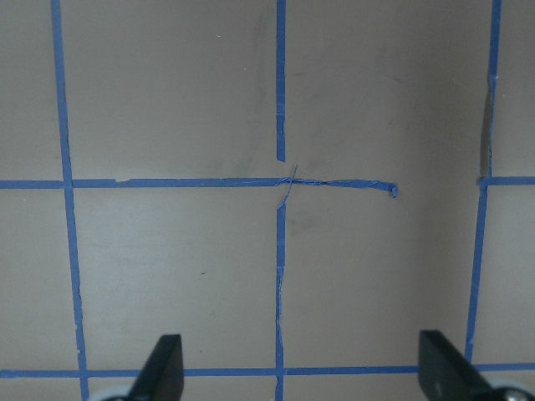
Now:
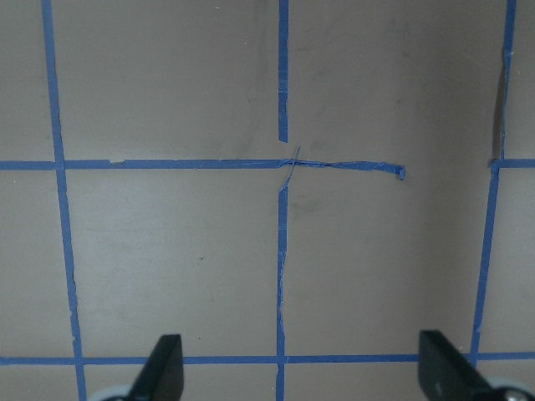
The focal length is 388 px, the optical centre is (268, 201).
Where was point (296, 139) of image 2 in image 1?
[293, 159]
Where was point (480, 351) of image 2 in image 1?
[473, 362]
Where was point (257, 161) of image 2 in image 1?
[256, 180]
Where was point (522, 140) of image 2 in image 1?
[509, 159]
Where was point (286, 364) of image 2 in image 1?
[285, 376]
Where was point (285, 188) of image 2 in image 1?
[283, 205]
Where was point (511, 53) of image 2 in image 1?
[496, 77]
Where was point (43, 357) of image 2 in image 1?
[49, 371]
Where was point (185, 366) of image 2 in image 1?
[187, 378]
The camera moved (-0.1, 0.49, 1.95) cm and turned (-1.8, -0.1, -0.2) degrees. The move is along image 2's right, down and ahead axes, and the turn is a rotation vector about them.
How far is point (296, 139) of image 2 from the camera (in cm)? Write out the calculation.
Match in image 1: (293, 159)
Lens distortion: small
Corrected for the turn = (293, 159) rotated by (1.8, 0.1, 0.2) degrees = (294, 147)
Parallax in y = 147 − 139 = 8 px, too small to triangulate
Depth by eye ≈ 42.2 cm
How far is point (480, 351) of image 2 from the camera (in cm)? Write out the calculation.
Match in image 1: (473, 362)
Lens distortion: small
Corrected for the turn = (473, 362) rotated by (1.8, 0.1, 0.2) degrees = (471, 349)
Parallax in x = 471 − 480 = -9 px, too small to triangulate
Depth by eye ≈ 47.5 cm
